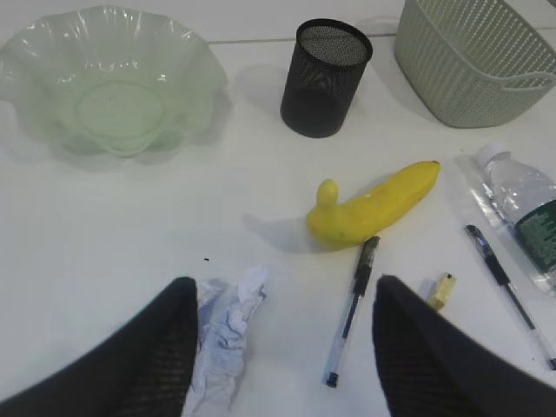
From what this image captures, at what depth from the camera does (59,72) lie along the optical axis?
0.47 m

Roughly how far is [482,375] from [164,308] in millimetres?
65

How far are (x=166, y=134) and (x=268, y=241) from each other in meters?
0.15

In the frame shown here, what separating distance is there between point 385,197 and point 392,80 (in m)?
0.25

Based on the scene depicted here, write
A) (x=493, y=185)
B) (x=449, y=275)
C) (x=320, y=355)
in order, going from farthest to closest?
(x=493, y=185)
(x=449, y=275)
(x=320, y=355)

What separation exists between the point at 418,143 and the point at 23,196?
0.43 m

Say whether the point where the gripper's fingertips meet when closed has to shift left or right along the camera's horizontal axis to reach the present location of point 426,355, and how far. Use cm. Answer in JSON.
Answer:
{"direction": "right", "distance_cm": 2.6}

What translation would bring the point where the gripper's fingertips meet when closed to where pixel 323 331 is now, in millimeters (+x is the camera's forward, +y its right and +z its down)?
(243, 36, 85)

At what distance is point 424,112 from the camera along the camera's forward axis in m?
0.57

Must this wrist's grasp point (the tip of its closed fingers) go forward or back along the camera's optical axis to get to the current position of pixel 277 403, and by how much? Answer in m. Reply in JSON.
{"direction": "forward", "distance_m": 0.203}

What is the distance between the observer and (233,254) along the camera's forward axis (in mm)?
391

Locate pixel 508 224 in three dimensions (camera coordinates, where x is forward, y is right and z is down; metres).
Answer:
(0.474, 0.253, 0.033)

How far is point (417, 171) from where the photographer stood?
44.2cm

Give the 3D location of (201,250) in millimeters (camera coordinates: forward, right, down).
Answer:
(388, -69, 51)

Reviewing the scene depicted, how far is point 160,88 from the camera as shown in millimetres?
499

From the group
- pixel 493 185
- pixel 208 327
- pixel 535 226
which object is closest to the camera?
pixel 208 327

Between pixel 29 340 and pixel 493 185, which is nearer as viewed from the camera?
pixel 29 340

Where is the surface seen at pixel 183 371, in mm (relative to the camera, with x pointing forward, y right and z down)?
(105, -23, 43)

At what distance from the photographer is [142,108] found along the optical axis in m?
0.48

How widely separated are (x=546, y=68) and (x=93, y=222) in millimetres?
568

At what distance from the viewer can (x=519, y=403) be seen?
6.4 cm

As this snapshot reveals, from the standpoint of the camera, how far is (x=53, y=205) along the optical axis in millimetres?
389

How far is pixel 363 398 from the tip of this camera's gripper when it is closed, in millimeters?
260

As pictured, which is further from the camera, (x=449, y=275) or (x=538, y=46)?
(x=538, y=46)

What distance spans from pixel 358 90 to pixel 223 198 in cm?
26.0

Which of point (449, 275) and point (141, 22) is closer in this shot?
point (449, 275)

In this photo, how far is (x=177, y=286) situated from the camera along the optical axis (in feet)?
0.36
